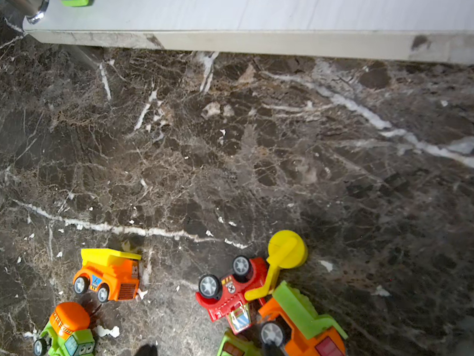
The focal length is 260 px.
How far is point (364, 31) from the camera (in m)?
0.105
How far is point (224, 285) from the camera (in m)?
0.151
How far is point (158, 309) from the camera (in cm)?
20.1
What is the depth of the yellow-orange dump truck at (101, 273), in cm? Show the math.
Actual size ≈ 4.7 cm
Edge pixels: (80, 269), (139, 280)
Apparent size = √((139 − 80)² + (280 − 269)²) = 60 px
Depth = focal length × actual size ÷ apparent size = 260 × 4.7 ÷ 60 = 20.4 cm
